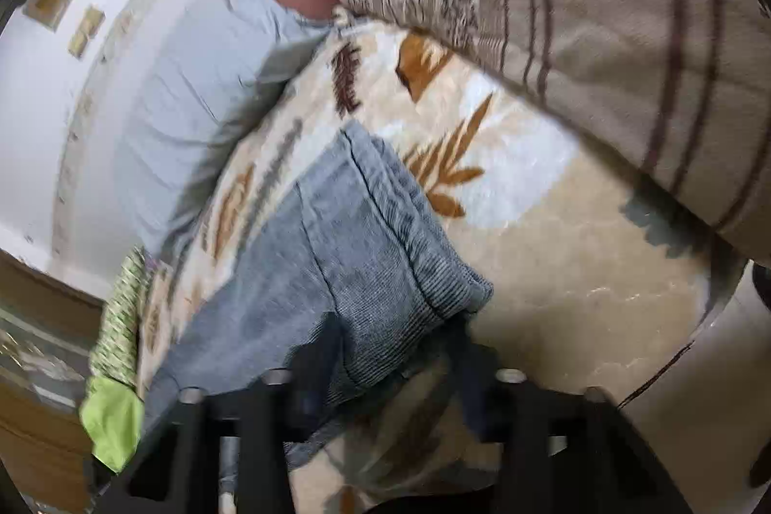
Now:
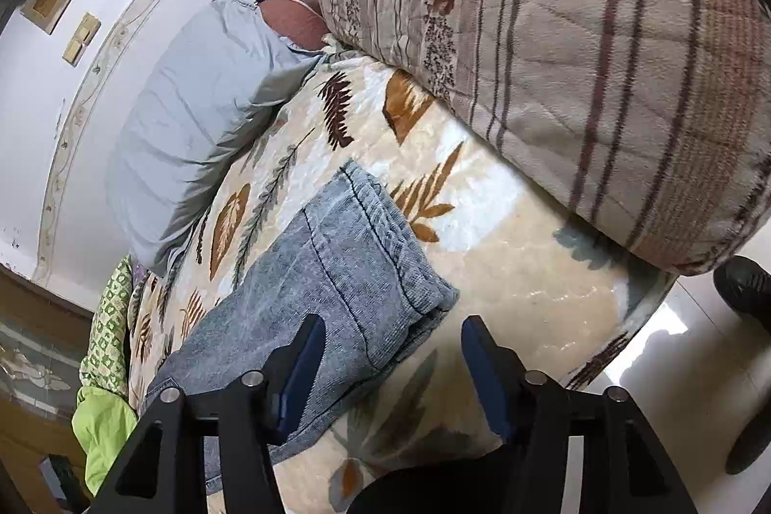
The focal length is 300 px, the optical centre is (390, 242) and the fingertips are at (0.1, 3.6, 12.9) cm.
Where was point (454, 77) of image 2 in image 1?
[477, 18]
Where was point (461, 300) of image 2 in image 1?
[495, 299]
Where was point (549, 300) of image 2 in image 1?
[615, 300]
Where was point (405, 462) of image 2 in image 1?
[413, 492]
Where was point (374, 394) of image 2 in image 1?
[376, 415]
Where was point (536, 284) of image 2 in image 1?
[598, 277]
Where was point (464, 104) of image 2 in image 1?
[492, 47]
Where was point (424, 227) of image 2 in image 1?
[445, 198]
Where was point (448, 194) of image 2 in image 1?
[477, 155]
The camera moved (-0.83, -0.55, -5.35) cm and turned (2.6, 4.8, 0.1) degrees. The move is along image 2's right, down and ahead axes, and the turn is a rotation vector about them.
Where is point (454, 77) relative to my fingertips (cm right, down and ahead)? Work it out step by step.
Same point in image 1: (477, 18)
Lens distortion: too large to triangulate
Depth by eye: about 21.4 cm
Right of the camera: about 5.2 cm
Down from the camera: about -13.5 cm
Offset = (right, down, depth) - fingertips = (5.2, -13.5, 21.4) - (0.1, 3.6, 12.9) = (5.1, -17.1, 8.5) cm
Would closing now pinch that exact spot? no
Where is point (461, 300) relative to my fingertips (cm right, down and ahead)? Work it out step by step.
Same point in image 1: (495, 299)
Lens distortion: small
Without the rotation = (495, 299) rotated by (-2.6, -4.8, -0.1) degrees = (468, 311)
Shift in y = 311 - 300 = 11 px
Pixels from centre = 311 - 242 = 69 px
Depth = (focal length * move down - pixels from centre * move ahead) / shift = (300 * (-0.55) - 69 * (-5.35)) / 11 = (-165 - (-369.15)) / 11 = 204.15 / 11 = 18.6 cm
Right of the camera: about 4.5 cm
Down from the camera: about 3.7 cm
Offset = (right, down, depth) - fingertips = (4.5, 3.7, 18.6) - (0.1, 3.6, 12.9) = (4.4, 0.1, 5.7) cm
Would closing now pinch that exact spot? no
